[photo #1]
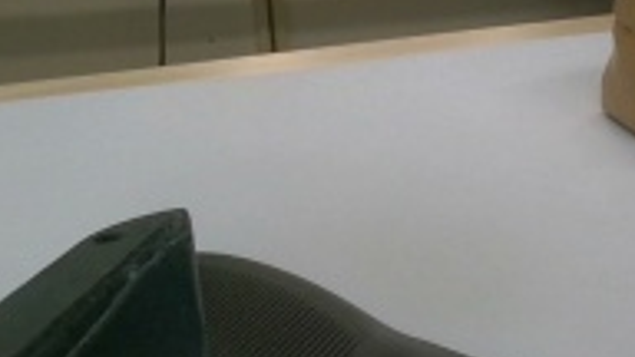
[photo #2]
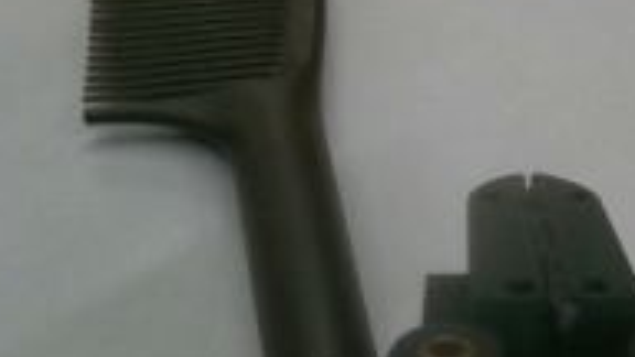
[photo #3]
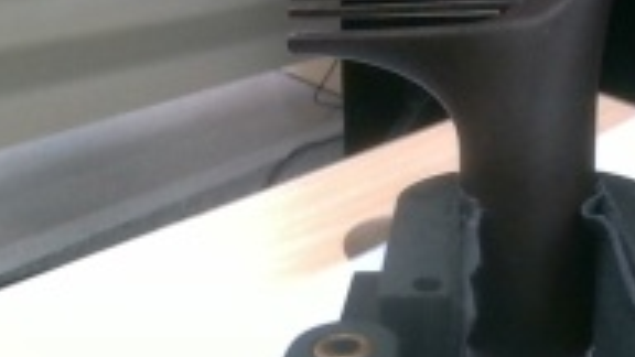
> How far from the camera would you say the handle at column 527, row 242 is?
4in
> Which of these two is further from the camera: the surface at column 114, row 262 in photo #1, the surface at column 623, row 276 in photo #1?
The surface at column 623, row 276 in photo #1
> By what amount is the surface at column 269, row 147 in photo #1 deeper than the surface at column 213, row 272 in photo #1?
4in
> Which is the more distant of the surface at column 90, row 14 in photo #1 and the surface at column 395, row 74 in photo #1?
The surface at column 90, row 14 in photo #1
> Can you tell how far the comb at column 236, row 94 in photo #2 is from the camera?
6in
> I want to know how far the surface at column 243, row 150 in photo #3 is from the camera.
72in
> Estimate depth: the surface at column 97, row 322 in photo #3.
12in
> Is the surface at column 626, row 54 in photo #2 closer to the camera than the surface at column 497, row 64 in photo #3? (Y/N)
N
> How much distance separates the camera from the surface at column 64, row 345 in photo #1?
3in
